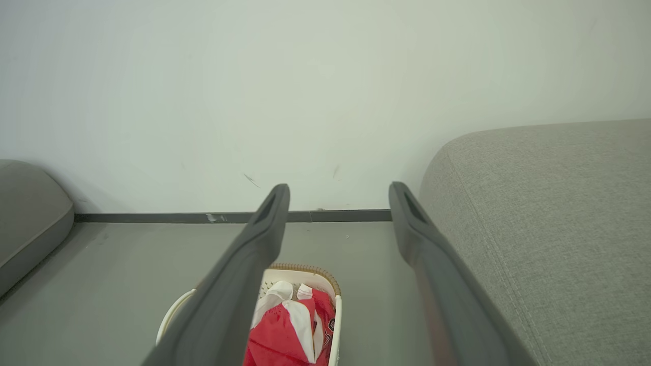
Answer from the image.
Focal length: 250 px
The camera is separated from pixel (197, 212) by 85.6 centimeters.
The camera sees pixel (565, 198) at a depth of 25.3 centimeters.
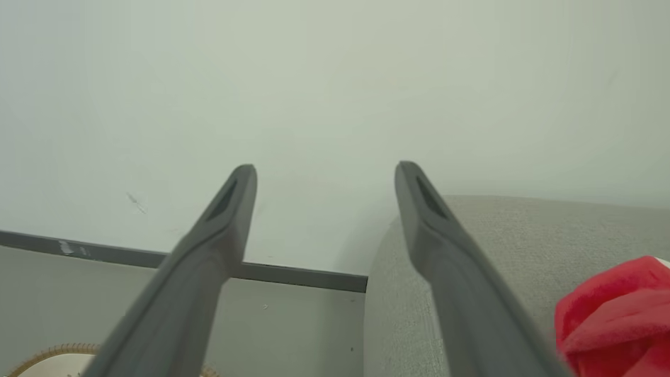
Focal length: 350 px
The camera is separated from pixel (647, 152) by 51.4 centimeters.
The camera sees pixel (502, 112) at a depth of 50.1 centimeters.
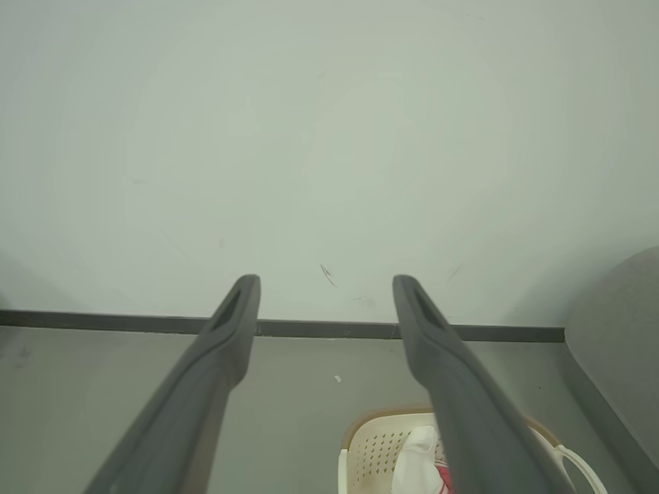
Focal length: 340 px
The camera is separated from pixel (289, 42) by 44.9 centimeters.
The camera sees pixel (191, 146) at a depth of 52.8 centimeters.
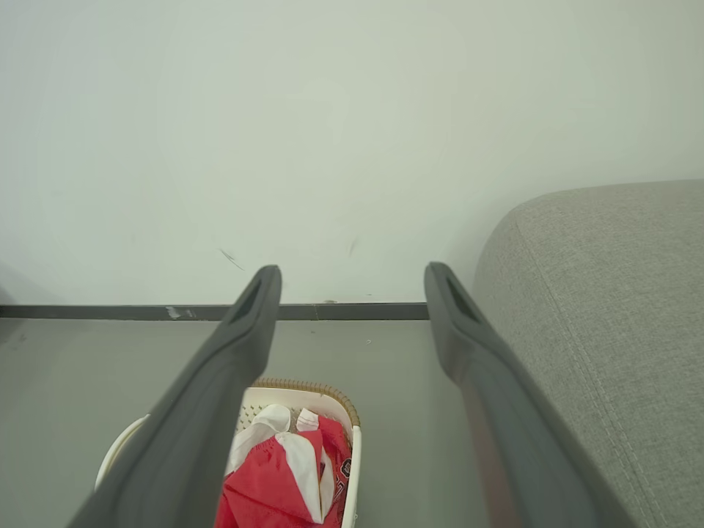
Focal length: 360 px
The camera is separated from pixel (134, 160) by 61.7 centimeters.
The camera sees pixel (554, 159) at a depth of 52.6 centimeters.
